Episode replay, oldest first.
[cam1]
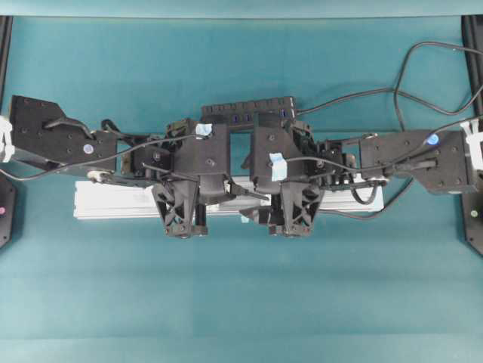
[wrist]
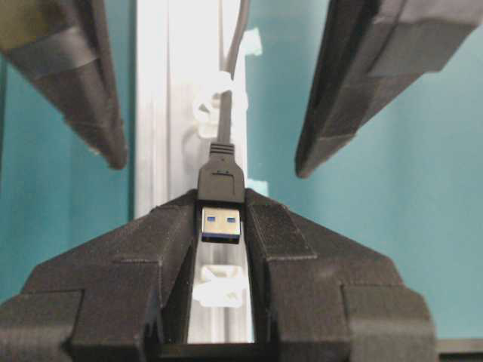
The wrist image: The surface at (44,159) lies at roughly 11.3 inches from the camera.
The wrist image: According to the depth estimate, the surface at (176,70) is 11.1 inches from the camera.
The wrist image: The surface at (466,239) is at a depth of 11.0 inches.
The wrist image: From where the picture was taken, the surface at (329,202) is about 11.1 inches away.
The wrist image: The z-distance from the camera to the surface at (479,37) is 11.7 inches.
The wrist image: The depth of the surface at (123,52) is 11.7 inches.
